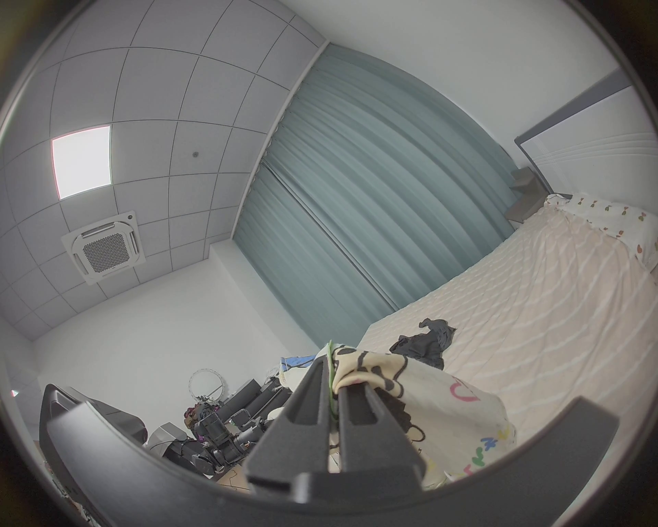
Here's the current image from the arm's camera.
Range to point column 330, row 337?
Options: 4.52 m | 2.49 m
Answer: 2.49 m
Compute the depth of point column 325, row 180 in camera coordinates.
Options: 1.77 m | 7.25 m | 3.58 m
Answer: 1.77 m
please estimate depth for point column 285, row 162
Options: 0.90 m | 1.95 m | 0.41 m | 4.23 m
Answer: 1.95 m
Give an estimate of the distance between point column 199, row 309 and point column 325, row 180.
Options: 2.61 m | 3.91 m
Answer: 2.61 m
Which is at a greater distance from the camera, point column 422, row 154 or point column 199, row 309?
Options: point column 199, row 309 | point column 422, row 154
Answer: point column 199, row 309
